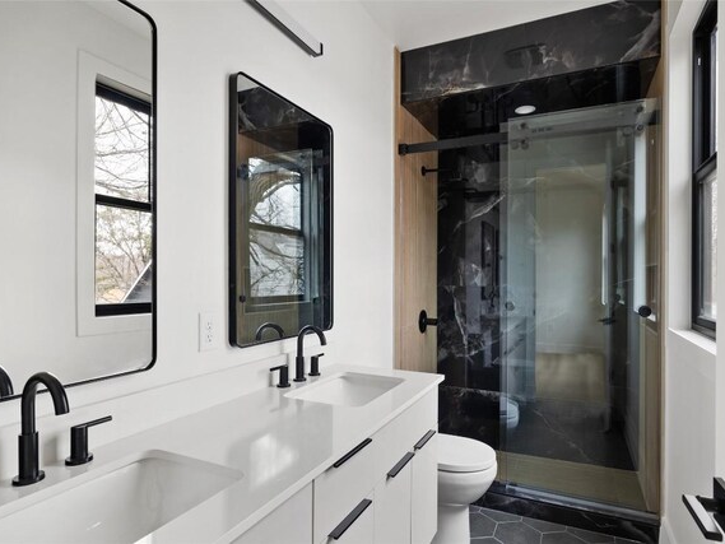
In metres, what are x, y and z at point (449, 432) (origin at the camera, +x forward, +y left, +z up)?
(3.34, -0.65, -1.21)

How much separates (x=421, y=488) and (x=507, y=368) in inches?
46.3

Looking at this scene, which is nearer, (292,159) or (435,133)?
(292,159)

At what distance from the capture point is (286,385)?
1.63 metres

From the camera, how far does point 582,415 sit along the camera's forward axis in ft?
8.34

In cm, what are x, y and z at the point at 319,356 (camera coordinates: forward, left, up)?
(184, 18, -35)

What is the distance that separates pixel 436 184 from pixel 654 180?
154 cm

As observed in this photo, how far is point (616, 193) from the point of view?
2.39m

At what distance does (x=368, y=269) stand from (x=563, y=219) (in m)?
1.14

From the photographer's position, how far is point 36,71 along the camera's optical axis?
0.96 metres

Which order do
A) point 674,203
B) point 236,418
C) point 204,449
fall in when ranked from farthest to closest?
point 674,203 → point 236,418 → point 204,449

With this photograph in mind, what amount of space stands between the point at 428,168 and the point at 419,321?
3.68 ft

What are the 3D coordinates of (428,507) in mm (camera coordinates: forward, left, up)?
(1787, -266, -945)

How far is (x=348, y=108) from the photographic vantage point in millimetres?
2226

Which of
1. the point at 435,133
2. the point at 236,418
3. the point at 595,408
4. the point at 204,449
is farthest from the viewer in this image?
the point at 435,133

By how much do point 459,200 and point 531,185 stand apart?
0.93m

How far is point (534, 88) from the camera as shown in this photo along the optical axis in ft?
8.56

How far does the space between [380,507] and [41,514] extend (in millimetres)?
882

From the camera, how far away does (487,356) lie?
11.1 ft

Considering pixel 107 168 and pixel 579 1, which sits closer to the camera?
pixel 107 168

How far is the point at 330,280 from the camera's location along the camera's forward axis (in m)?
2.00

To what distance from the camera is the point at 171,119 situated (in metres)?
1.28

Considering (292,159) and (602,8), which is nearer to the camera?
(292,159)
